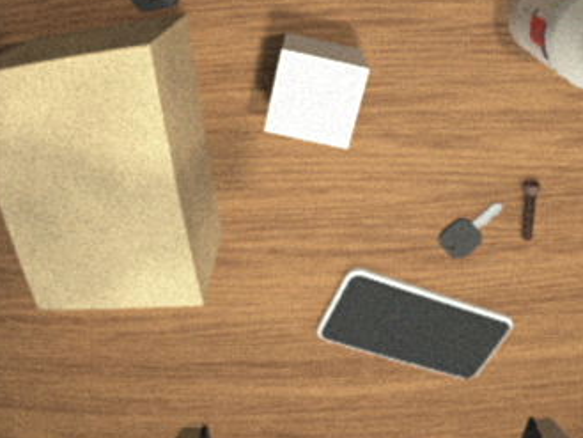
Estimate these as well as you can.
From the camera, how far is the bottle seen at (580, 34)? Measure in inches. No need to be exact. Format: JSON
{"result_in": 9}
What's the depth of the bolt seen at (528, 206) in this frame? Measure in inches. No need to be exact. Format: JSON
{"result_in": 15}
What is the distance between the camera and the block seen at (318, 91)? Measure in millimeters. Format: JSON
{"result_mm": 301}
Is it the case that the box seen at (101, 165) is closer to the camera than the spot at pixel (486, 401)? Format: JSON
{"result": true}
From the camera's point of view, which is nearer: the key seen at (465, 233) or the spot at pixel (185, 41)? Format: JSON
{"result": "spot at pixel (185, 41)"}
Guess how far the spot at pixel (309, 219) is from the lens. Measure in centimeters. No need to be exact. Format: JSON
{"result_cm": 39}
